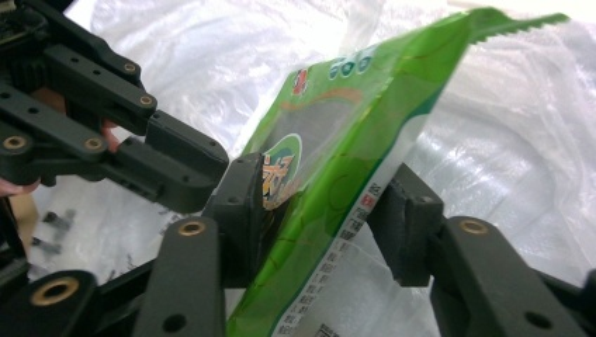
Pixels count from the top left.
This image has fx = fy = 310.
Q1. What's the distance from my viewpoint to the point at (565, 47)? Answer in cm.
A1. 12.7

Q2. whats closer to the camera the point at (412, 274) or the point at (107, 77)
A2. point at (412, 274)

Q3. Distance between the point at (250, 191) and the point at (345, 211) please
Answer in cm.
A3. 2.4

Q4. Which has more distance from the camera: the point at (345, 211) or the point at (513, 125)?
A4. point at (513, 125)

